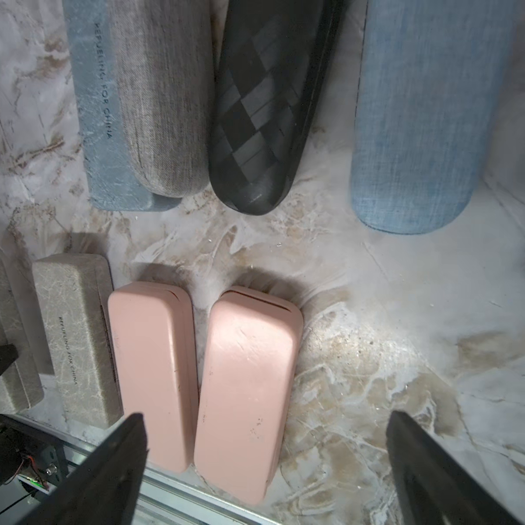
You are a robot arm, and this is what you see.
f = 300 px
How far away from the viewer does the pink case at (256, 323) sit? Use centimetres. Seen from the camera, the pink case at (256, 323) lies at a depth of 20.1 centimetres.
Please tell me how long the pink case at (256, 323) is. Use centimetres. The estimate for the length of the pink case at (256, 323) is 16.4 centimetres.
